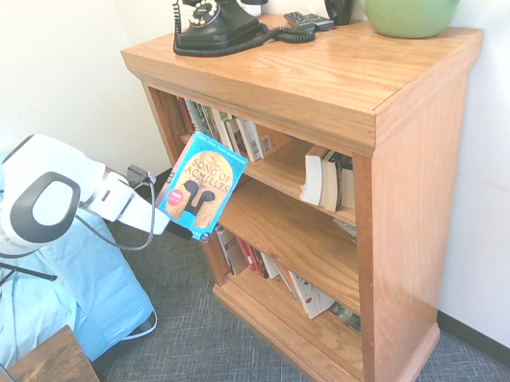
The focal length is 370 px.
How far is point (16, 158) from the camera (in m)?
0.574
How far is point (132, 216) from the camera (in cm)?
63.3
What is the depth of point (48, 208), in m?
0.564
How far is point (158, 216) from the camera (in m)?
0.653
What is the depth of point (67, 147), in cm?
63.1
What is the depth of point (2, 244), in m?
0.585
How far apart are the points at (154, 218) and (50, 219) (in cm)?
15.5
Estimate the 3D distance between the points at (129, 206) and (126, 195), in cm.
2.0
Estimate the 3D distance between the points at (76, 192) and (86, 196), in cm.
3.4
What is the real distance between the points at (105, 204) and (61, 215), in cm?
7.1
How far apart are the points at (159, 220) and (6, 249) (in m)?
0.235
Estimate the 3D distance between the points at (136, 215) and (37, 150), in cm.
18.2
